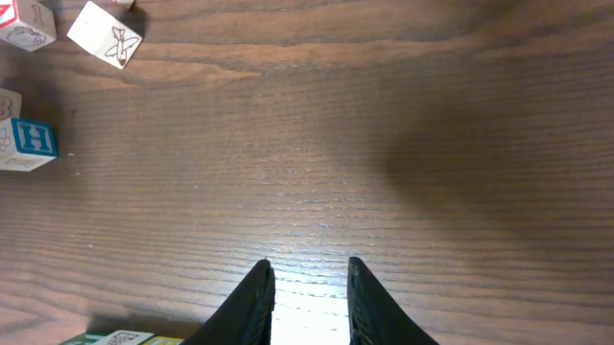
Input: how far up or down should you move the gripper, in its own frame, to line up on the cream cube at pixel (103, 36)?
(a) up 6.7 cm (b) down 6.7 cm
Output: (a) up 6.7 cm
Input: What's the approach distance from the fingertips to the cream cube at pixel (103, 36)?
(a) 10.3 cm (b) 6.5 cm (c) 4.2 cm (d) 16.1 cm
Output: (d) 16.1 cm
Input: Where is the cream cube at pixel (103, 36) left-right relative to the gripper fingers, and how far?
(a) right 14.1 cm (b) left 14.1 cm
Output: (b) left 14.1 cm
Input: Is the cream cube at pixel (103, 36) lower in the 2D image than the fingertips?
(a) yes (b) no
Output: (b) no
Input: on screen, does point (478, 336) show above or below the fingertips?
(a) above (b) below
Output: (b) below
